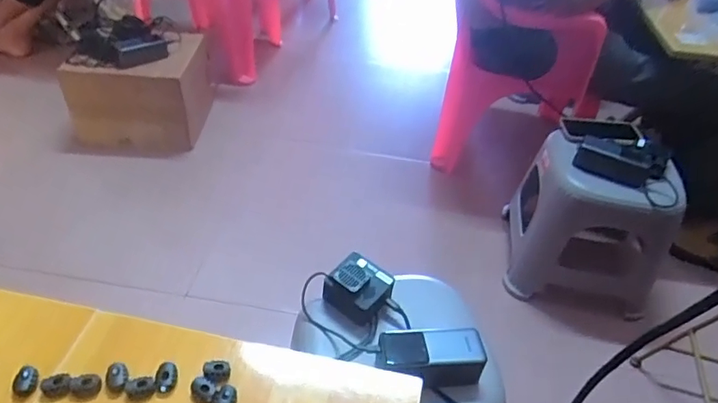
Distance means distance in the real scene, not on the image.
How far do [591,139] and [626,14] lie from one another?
28.0cm

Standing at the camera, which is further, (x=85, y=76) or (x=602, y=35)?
(x=85, y=76)

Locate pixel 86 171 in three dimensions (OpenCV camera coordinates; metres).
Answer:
(-0.738, -0.082, 1.396)

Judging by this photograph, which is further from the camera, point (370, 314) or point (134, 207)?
point (134, 207)

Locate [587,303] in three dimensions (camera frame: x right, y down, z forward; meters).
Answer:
(0.491, 0.220, 1.109)

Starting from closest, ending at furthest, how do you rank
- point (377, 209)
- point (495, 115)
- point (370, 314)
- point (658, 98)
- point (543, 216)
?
point (370, 314) < point (543, 216) < point (658, 98) < point (495, 115) < point (377, 209)

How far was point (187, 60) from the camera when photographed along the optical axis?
4.520 ft

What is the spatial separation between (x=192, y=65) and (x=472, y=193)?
0.89 m

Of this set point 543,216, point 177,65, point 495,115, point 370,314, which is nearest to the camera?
point 370,314

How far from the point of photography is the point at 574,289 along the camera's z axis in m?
1.10

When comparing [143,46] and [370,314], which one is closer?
[370,314]

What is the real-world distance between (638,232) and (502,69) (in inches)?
17.39

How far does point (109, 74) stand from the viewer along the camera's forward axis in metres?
1.29

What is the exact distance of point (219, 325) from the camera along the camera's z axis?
3.724ft

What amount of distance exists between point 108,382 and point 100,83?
1.10m

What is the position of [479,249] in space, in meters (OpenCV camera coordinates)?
(0.303, 0.122, 1.300)

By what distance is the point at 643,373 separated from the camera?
1.02 m

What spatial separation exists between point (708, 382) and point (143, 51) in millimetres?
1432

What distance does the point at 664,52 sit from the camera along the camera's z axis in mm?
1144

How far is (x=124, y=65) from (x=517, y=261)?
41.91 inches

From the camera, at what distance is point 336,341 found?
2.208 feet

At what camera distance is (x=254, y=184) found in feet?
5.46

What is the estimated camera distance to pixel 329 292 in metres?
0.71
